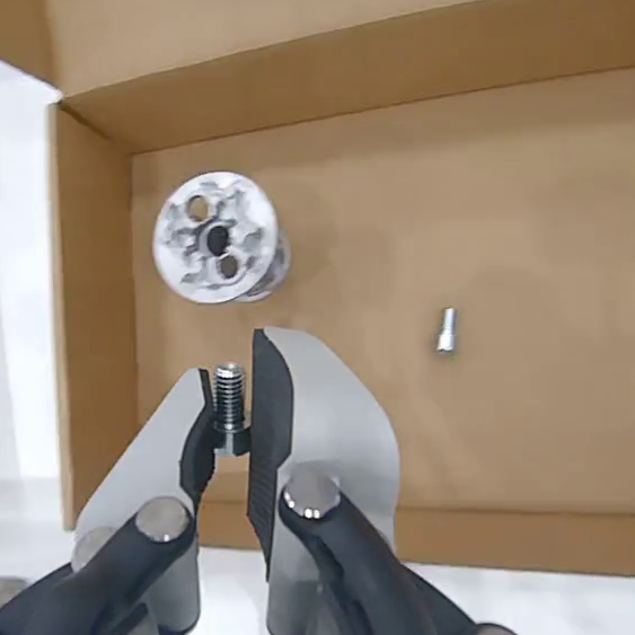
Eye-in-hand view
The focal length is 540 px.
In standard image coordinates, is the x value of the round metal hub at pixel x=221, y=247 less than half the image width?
yes

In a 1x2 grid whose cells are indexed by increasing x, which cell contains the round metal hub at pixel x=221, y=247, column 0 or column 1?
column 0

